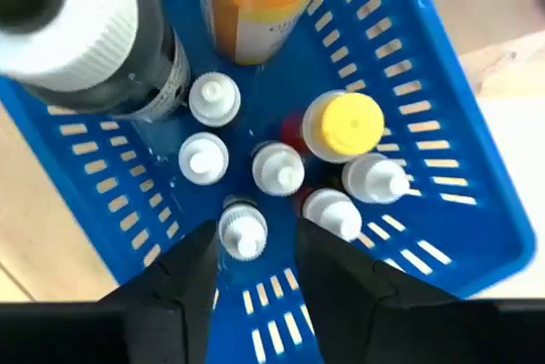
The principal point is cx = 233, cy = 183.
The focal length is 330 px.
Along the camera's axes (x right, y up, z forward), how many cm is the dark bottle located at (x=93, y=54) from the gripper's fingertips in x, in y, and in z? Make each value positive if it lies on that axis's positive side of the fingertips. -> (-3.2, 3.9, -5.7)
